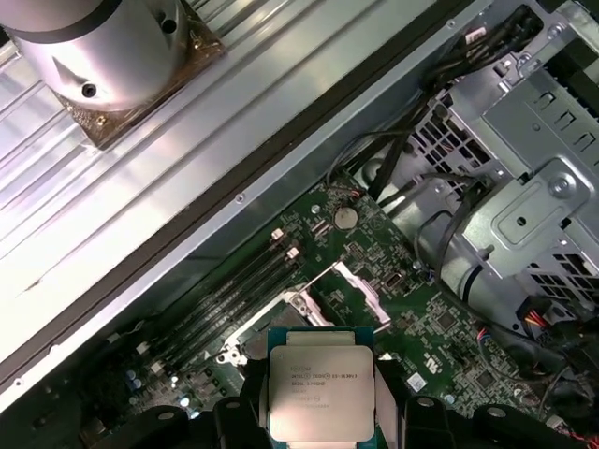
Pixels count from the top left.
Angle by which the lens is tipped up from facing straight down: 6 degrees
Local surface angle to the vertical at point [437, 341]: 89 degrees
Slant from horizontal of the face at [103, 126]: 4 degrees
